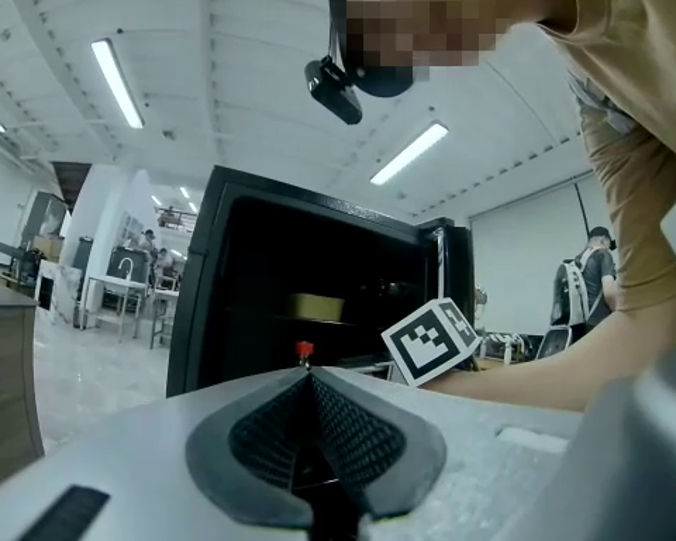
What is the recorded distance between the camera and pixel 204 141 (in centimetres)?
226.9

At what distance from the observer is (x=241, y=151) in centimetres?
255.3

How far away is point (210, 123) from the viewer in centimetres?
178.4

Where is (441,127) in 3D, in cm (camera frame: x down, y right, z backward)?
(-127.9, 98.1, -162.7)

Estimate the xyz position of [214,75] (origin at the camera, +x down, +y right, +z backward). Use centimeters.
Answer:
(-190.9, -114.0, -135.8)

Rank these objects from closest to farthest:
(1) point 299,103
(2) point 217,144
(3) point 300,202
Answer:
(3) point 300,202, (1) point 299,103, (2) point 217,144

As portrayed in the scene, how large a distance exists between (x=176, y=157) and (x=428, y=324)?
3.946m

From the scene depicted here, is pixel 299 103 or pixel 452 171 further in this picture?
pixel 452 171

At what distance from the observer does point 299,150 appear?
2569mm

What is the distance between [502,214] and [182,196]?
566.8 cm

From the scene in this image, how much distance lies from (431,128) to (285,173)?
2.271m

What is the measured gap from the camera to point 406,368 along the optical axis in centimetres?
18.4

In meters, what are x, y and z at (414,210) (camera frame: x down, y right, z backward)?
(-1.166, 1.536, -4.031)

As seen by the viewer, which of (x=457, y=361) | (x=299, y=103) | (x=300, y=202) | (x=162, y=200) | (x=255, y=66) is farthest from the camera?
(x=162, y=200)

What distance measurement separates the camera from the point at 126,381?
3.688 ft

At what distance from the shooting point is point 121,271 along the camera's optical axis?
6.994 ft

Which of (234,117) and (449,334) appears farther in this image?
(234,117)

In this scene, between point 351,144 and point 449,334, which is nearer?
point 449,334

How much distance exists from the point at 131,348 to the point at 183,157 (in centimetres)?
287.7

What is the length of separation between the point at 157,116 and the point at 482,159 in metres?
4.265

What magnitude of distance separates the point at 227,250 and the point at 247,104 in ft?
8.187

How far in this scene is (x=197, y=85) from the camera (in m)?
1.271

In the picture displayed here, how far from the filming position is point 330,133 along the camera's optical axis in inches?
88.59
